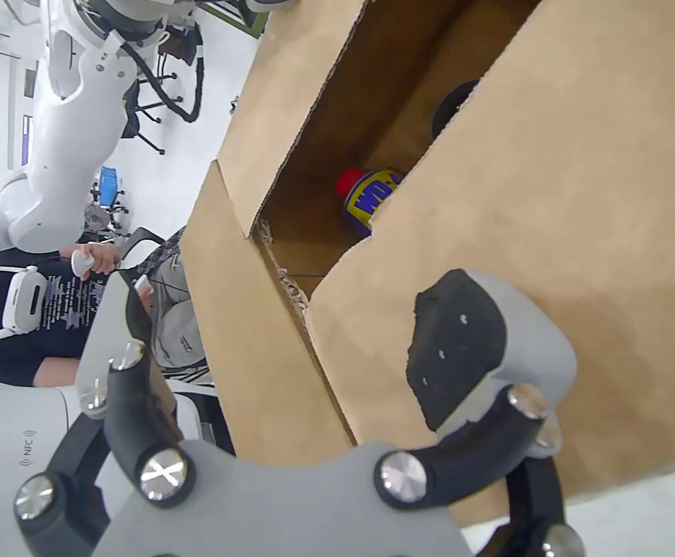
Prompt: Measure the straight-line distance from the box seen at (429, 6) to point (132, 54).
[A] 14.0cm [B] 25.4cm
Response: [B]

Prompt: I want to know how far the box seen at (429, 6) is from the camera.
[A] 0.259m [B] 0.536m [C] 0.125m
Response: [A]

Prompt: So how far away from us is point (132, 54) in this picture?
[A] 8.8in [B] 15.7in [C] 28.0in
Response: [A]

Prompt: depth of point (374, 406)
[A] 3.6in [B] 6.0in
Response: [B]

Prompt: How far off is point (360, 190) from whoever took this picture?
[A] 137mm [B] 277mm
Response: [B]

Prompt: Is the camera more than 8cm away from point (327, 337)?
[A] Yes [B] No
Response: [A]

